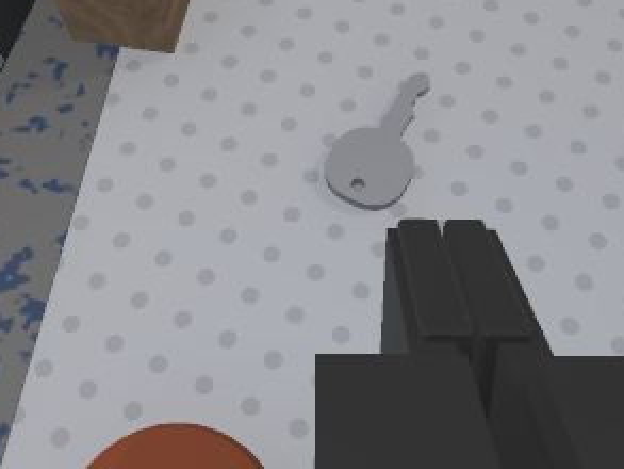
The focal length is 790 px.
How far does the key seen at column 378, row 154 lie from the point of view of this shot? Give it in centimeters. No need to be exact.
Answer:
22 cm.
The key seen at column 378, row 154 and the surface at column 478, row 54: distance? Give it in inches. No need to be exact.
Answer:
Roughly 2 in in a straight line.
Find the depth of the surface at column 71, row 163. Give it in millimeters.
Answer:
Estimated at 223 mm.
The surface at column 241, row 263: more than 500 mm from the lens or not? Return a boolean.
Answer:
False
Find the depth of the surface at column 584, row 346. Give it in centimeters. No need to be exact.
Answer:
About 20 cm.
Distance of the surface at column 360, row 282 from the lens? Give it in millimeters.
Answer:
207 mm from the camera.
